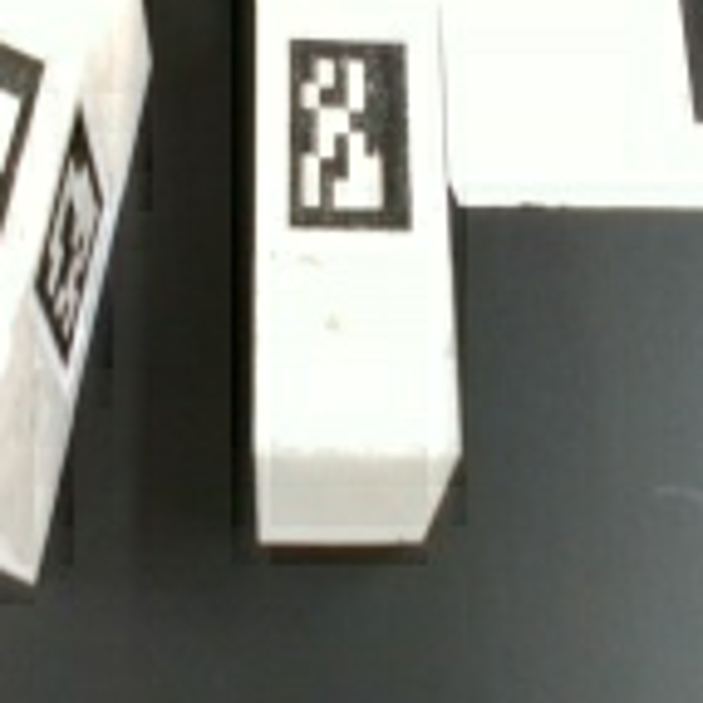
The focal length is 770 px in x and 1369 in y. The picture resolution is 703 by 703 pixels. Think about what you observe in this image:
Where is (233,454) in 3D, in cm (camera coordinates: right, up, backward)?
(-2.2, -1.1, -14.0)

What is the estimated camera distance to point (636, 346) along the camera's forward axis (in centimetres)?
15.2

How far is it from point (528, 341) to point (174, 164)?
71 mm

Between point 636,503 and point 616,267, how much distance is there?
27 millimetres

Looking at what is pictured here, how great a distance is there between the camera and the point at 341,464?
113 millimetres

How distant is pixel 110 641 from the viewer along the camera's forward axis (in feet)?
0.430

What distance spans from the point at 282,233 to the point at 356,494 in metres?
0.025

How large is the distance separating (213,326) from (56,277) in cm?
3.1

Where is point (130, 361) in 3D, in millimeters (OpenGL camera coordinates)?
(-41, -1, -142)

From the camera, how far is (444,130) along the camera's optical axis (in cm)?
15.9

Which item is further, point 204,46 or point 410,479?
point 204,46

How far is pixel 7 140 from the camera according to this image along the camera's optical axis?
117 mm

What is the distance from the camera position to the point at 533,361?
149 mm

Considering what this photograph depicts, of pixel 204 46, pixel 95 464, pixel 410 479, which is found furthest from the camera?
pixel 204 46

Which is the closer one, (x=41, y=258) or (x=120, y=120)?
(x=41, y=258)

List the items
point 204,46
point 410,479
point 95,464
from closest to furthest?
point 410,479
point 95,464
point 204,46

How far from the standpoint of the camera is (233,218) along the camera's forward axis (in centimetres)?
15.1

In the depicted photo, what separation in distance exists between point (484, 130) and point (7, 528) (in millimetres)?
99

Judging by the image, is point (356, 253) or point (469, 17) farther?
point (469, 17)

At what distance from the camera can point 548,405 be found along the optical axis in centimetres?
14.8

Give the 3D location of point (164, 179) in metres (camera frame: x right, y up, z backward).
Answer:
(-0.037, 0.019, -0.151)

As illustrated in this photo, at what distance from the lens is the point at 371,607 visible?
0.447 feet
